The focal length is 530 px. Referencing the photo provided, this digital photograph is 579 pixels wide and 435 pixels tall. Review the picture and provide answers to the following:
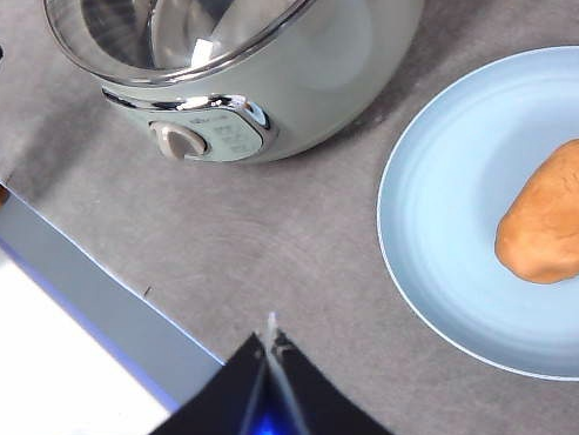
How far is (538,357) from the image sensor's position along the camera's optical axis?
0.302 m

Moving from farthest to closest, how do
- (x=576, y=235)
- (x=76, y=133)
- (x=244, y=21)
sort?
(x=76, y=133) → (x=244, y=21) → (x=576, y=235)

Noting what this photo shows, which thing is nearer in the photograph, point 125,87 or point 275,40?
point 275,40

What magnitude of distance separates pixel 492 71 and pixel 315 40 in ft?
0.412

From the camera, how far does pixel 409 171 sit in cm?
36.2

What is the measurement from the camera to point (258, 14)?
43.7 centimetres

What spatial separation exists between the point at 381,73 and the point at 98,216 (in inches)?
10.85

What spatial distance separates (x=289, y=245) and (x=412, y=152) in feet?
0.360

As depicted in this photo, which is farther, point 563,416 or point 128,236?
point 128,236

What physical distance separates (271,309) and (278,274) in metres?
0.026

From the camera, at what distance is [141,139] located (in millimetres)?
479

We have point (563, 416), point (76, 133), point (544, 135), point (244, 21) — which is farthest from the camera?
point (76, 133)

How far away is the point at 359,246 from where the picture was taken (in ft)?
1.226

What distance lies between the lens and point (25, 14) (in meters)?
0.597

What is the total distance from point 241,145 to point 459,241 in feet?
0.507

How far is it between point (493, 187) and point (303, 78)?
0.141 metres

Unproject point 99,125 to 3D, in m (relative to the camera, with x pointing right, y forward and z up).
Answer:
(-0.181, 0.504, 0.088)

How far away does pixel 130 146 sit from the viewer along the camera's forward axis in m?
0.481

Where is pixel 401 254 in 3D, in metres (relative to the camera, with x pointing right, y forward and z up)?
(0.072, 0.344, -0.024)

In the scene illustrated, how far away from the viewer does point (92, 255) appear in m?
0.461

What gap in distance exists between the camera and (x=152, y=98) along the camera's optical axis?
1.049 feet

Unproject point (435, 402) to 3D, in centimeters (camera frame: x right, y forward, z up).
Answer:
(8.9, 32.5, -11.4)

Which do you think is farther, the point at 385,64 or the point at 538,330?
the point at 385,64
